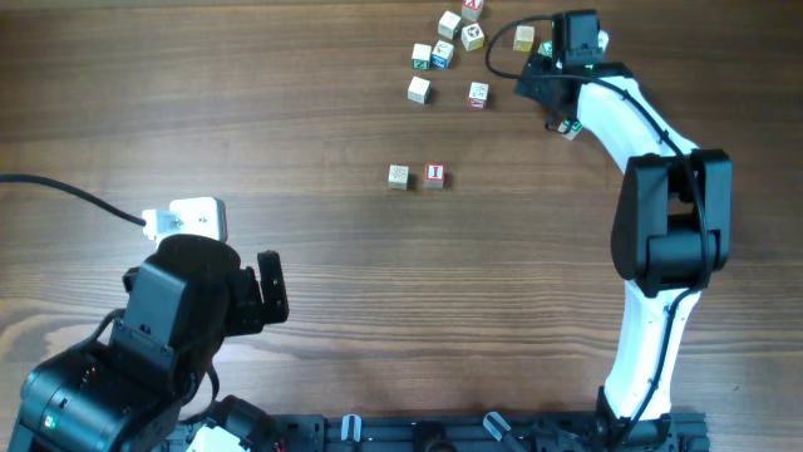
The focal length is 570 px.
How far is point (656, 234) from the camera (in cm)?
53.6
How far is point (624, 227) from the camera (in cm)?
56.4
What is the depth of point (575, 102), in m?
0.71
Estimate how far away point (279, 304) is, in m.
0.54
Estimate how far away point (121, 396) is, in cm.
35.6
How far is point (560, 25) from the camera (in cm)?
76.7
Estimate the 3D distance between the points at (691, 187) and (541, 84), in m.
0.37
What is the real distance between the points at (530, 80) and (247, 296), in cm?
59.1
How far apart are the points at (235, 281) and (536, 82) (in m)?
0.58
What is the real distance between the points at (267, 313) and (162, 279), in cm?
18.2
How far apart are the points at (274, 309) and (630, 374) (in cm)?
39.7
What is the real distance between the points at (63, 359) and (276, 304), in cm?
20.3
